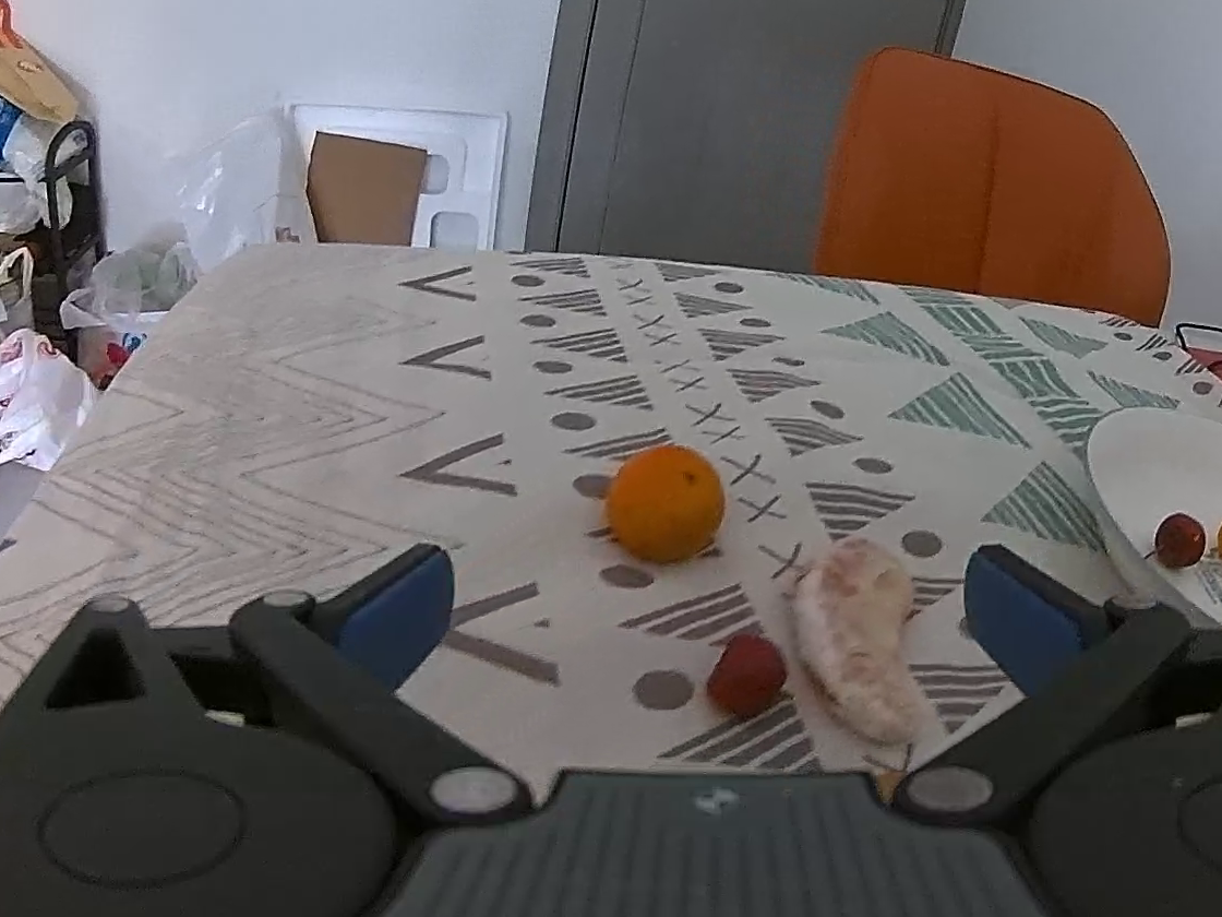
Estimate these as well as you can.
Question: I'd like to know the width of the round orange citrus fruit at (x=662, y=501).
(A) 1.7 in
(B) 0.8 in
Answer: (A) 1.7 in

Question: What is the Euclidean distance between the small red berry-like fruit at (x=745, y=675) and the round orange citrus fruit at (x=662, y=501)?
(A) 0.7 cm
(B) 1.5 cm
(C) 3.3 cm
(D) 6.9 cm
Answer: (D) 6.9 cm

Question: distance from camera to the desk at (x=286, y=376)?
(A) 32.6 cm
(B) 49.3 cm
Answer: (A) 32.6 cm

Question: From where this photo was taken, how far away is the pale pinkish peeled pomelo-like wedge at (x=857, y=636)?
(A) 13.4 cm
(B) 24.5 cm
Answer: (B) 24.5 cm

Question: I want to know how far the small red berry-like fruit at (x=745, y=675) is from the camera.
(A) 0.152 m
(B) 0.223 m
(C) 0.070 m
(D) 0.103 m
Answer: (B) 0.223 m

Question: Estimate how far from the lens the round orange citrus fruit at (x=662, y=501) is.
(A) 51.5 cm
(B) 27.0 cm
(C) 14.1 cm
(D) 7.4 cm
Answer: (B) 27.0 cm

